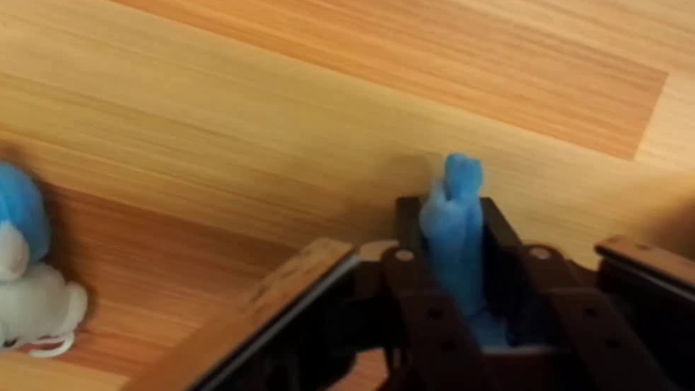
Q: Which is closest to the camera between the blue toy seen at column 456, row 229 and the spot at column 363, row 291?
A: spot at column 363, row 291
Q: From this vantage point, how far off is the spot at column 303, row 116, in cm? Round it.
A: 17
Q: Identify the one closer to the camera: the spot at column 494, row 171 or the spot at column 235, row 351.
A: spot at column 235, row 351
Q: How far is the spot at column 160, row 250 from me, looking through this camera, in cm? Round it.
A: 18
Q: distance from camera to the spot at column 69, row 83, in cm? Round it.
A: 17
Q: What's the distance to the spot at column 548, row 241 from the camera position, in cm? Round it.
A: 18
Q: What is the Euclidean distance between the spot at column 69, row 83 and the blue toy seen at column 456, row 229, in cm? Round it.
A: 13
